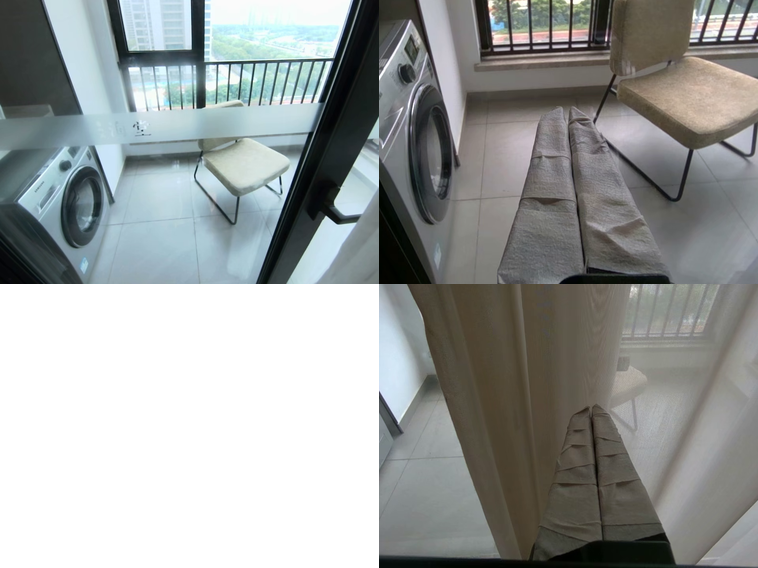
**Question:** For this photo, is the spot at pixel (x=631, y=83) or the silver front-loading washing machine @ (x=406, y=123) closer to the camera? Use a full sentence.
**Answer:** Of the silver front-loading washing machine @ (x=406, y=123) and the spot at pixel (x=631, y=83), the one nearer the lens is the silver front-loading washing machine @ (x=406, y=123).

**Question:** What's the distance from my viewpoint to the beige padded chair @ (x=690, y=89)? Give it in cm. Use a full sentence.
**Answer:** The beige padded chair @ (x=690, y=89) lies at roughly 158 cm from the camera.

**Question:** What's the depth of the spot at pixel (x=708, y=53) in this frame? Give it in cm. Use a full sentence.
**Answer:** The photo places the spot at pixel (x=708, y=53) at a depth of 215 cm.

**Question:** Between the spot at pixel (x=478, y=234) and the spot at pixel (x=439, y=115), which is nearer the lens? Use a full sentence.
**Answer:** Of the spot at pixel (x=439, y=115) and the spot at pixel (x=478, y=234), the shallower in depth is the spot at pixel (x=439, y=115).

